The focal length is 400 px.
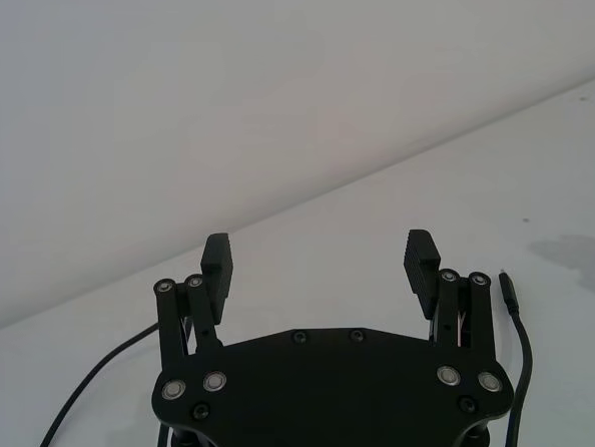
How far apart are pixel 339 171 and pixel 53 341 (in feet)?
1.222

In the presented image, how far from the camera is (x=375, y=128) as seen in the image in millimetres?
497

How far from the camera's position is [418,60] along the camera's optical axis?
47.1 centimetres

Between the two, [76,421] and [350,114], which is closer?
[76,421]

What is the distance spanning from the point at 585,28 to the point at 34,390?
0.782 m

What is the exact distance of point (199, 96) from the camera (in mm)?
417

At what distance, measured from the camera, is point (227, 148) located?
44.4 cm

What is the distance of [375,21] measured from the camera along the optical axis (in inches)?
16.96

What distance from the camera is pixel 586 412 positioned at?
0.713 ft

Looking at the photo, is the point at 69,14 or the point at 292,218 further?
the point at 292,218

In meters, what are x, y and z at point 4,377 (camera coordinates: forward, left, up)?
(0.404, 0.293, -0.153)

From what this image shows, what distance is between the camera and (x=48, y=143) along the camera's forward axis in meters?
0.380

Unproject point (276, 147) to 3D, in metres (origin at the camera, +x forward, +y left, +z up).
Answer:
(0.464, 0.024, 0.089)

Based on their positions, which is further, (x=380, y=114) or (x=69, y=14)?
(x=380, y=114)

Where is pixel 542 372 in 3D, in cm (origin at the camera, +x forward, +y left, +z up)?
(24.0, -15.2, -9.2)

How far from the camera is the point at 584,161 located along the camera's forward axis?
390 millimetres

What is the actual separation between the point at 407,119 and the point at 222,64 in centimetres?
24.3

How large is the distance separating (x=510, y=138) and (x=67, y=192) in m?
0.498

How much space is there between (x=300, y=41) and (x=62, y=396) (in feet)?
1.374

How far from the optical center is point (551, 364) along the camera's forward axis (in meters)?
0.241

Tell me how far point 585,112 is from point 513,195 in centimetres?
19.5
